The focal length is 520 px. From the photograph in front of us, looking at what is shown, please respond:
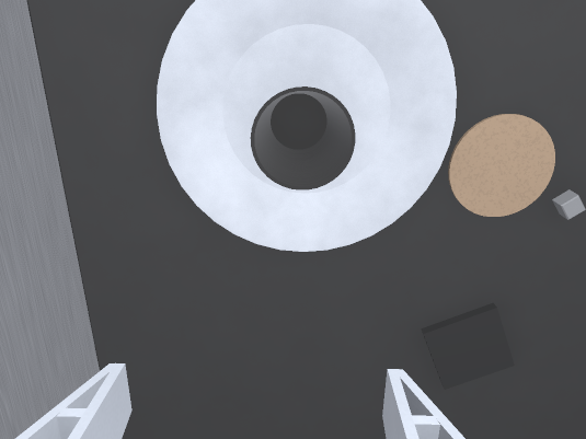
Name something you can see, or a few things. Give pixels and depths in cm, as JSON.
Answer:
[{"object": "coaster", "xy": [502, 164], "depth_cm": 49.4}, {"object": "plate", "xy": [324, 46], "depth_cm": 44.8}, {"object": "cup", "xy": [302, 138], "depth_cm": 47.3}, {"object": "cube", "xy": [569, 205], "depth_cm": 49.6}]

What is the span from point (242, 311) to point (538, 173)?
0.328 m

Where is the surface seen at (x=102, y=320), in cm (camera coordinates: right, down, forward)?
(-20.2, 10.7, 54.6)

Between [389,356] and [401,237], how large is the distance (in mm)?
146

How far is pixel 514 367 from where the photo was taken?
1.934 ft

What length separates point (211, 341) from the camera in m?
0.561

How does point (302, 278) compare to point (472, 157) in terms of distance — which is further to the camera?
point (302, 278)

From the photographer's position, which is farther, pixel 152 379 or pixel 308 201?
pixel 152 379

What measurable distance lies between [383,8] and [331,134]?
0.112m

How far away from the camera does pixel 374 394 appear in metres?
0.597

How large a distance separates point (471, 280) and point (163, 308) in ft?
1.073

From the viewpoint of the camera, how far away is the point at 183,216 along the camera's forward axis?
0.506m

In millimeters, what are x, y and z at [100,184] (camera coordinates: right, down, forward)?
(-184, -33, 491)

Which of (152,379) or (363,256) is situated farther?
(152,379)

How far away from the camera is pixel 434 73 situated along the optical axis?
0.449 m

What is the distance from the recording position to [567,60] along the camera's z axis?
464 millimetres

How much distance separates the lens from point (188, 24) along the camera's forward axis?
42.5 centimetres

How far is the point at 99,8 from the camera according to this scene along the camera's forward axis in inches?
17.08
